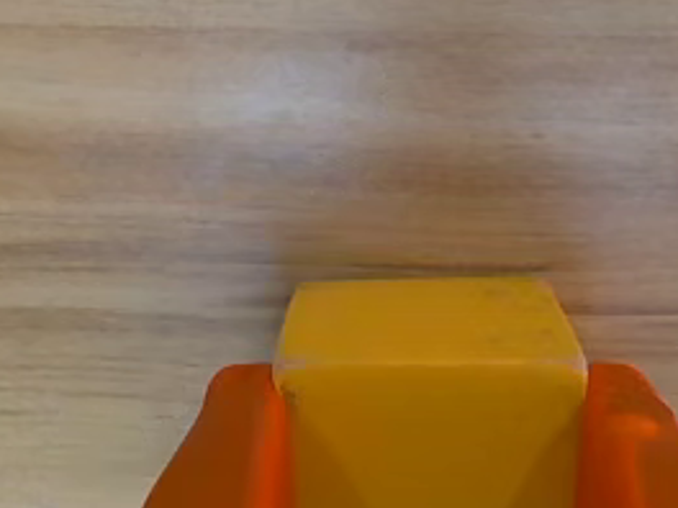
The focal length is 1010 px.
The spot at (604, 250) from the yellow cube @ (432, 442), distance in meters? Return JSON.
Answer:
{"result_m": 0.049}
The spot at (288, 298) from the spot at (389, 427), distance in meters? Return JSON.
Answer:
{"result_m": 0.041}
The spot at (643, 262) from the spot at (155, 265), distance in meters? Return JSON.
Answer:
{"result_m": 0.079}
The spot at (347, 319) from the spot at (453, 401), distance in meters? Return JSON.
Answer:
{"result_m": 0.022}
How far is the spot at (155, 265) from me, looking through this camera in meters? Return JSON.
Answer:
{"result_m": 0.167}
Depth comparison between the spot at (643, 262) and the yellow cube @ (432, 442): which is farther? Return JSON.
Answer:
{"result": "spot at (643, 262)"}
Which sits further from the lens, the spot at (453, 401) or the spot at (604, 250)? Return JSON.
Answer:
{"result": "spot at (604, 250)"}
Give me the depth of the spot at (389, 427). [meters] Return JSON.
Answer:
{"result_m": 0.132}
